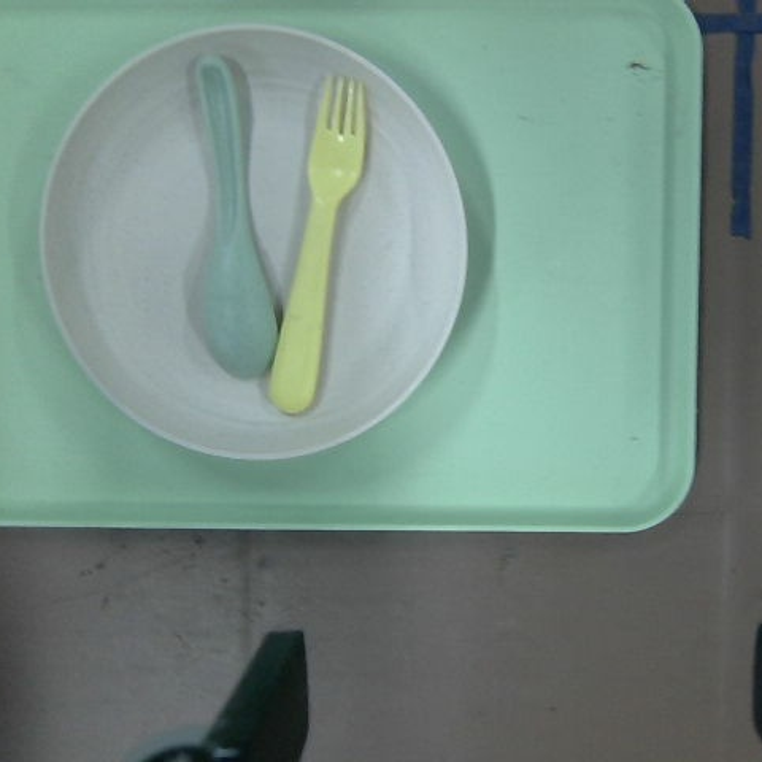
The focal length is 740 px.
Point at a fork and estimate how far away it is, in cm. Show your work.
Location: (332, 167)
Opposite edges: (291, 413), (350, 80)
Apparent size = √((350 - 291)² + (413 - 80)²) = 338 px
Actual size ≈ 16.4 cm
Depth = focal length × actual size / apparent size = 740 × 16.4 / 338 = 35.9 cm
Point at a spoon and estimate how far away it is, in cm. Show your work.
Location: (240, 324)
Opposite edges: (222, 58), (243, 376)
Apparent size = √((243 - 222)² + (376 - 58)²) = 319 px
Actual size ≈ 15.3 cm
Depth = focal length × actual size / apparent size = 740 × 15.3 / 319 = 35.5 cm
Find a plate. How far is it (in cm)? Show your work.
Location: (127, 210)
Opposite edges: (42, 242), (465, 242)
Apparent size = 465 - 42 = 423 px
Actual size ≈ 20.0 cm
Depth = focal length × actual size / apparent size = 740 × 20.0 / 423 = 35.0 cm
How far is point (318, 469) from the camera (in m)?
0.377
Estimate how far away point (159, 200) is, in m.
0.368
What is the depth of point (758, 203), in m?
0.371
